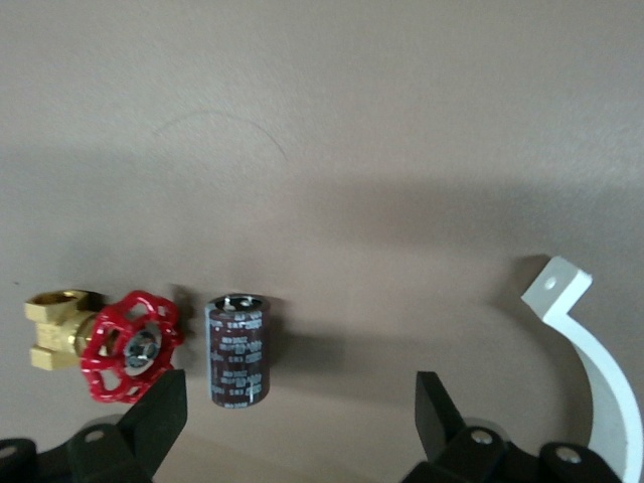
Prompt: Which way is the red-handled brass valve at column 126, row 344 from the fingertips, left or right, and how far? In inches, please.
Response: Taken left-right from the claw, the red-handled brass valve at column 126, row 344 is located 2.9in to the left.

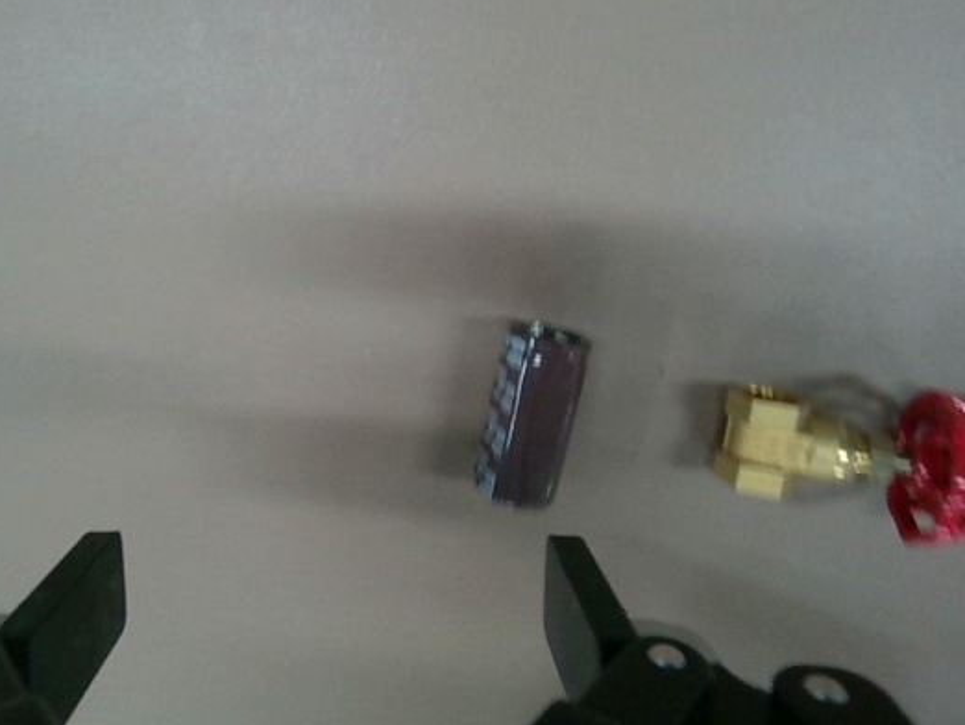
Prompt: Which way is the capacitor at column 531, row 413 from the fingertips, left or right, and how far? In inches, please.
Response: Taken left-right from the claw, the capacitor at column 531, row 413 is located 2.5in to the right.

